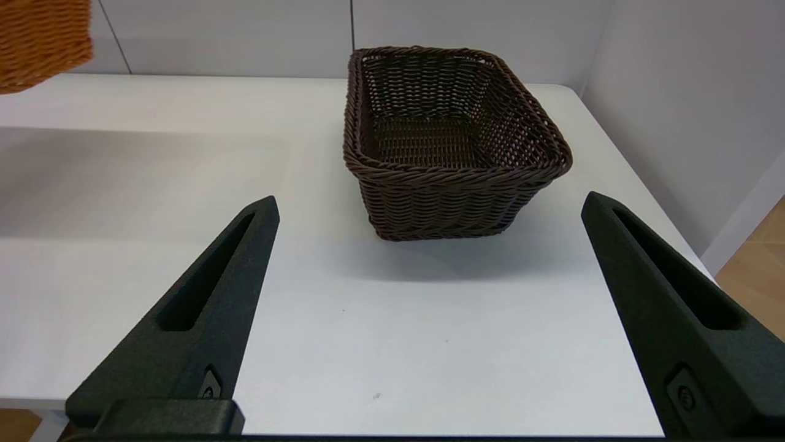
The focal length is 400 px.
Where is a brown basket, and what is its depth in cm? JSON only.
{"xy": [456, 149], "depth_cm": 52.2}
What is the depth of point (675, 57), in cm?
47.4
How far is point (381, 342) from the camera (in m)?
0.304
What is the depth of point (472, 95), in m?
0.552
